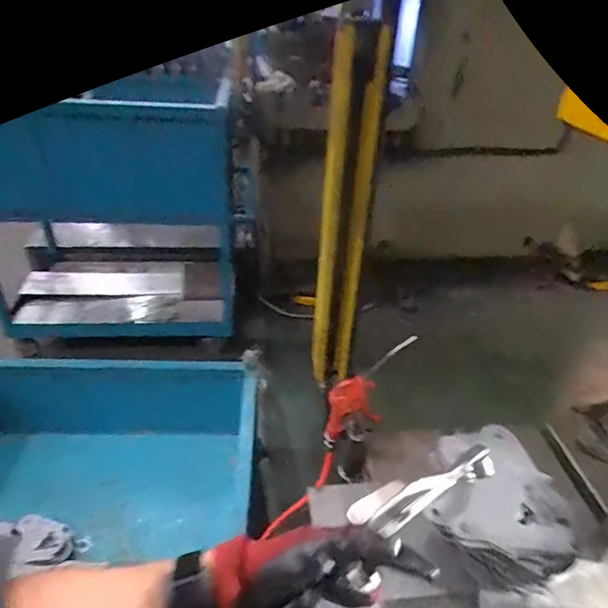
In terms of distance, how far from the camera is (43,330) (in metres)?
2.111

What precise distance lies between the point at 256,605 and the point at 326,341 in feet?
1.400

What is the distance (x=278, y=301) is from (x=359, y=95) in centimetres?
226.4

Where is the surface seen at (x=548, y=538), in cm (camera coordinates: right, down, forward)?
(26.2, 25.1, 49.3)

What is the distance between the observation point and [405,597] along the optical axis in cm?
52.9

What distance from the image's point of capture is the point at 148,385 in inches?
64.36

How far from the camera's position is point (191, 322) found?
2419 mm

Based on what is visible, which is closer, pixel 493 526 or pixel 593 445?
pixel 493 526

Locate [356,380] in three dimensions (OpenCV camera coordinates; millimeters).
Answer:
(77, 112, 676)

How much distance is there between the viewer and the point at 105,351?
2.228m

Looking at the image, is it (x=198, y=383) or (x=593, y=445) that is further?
(x=198, y=383)

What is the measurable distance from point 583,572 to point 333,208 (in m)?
0.552

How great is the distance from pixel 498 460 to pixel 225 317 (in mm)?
1969

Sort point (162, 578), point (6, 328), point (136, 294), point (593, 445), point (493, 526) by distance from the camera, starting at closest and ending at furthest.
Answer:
point (162, 578), point (493, 526), point (593, 445), point (6, 328), point (136, 294)

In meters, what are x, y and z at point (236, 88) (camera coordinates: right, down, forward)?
(-0.336, -1.065, 2.271)

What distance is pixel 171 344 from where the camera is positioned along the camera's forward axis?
2.333m

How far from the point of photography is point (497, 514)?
51.2 cm

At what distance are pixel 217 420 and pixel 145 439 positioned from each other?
26.5cm

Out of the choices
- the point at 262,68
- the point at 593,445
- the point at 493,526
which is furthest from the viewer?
the point at 262,68

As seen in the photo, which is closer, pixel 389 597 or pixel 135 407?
pixel 389 597

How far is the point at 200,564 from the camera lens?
1.175 ft

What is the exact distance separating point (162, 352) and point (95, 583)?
206.4cm

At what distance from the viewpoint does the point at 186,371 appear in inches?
64.21
